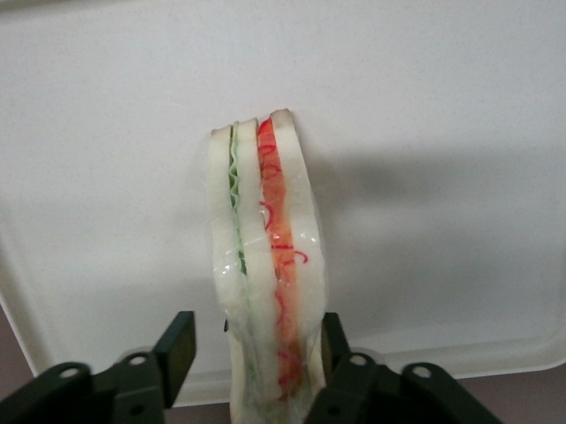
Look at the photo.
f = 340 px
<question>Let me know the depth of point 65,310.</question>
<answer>23.5 centimeters.</answer>
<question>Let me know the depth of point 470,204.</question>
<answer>20.5 centimeters.</answer>
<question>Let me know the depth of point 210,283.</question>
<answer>22.6 centimeters.</answer>
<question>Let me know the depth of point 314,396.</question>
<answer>15.0 centimeters.</answer>
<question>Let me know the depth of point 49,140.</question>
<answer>20.0 centimeters.</answer>
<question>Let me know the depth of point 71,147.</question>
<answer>20.1 centimeters.</answer>
